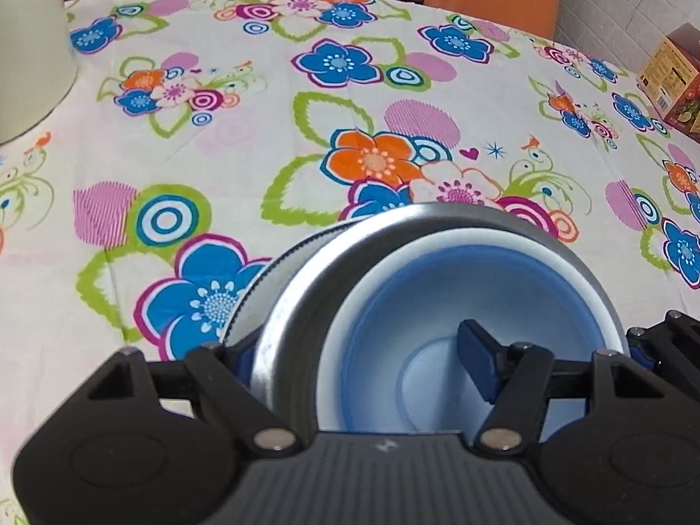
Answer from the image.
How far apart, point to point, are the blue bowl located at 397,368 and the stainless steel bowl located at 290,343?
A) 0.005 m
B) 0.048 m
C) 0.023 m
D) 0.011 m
B
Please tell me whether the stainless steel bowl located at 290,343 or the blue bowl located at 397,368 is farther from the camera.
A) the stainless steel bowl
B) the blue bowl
B
